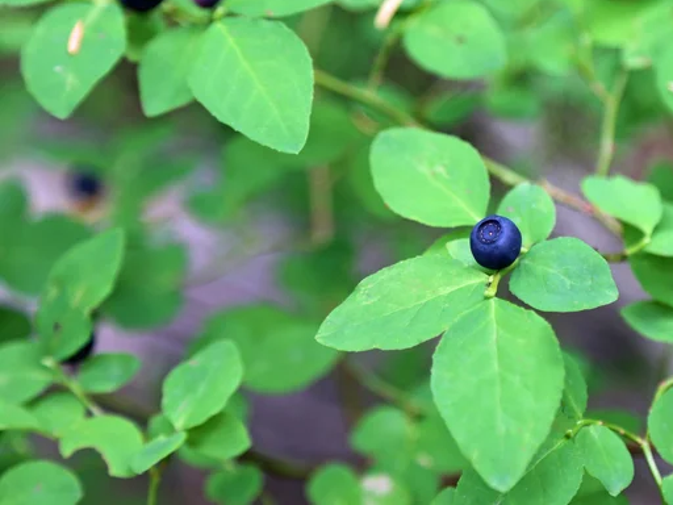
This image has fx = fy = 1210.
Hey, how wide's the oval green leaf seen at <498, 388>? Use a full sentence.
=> The real width of the oval green leaf seen at <498, 388> is roughly 1.7 centimeters.
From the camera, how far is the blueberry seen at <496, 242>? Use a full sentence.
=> Looking through the camera, the blueberry seen at <496, 242> is about 17.3 centimeters away.
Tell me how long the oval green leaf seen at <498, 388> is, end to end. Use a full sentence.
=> Physically, the oval green leaf seen at <498, 388> is about 2.5 centimeters in length.
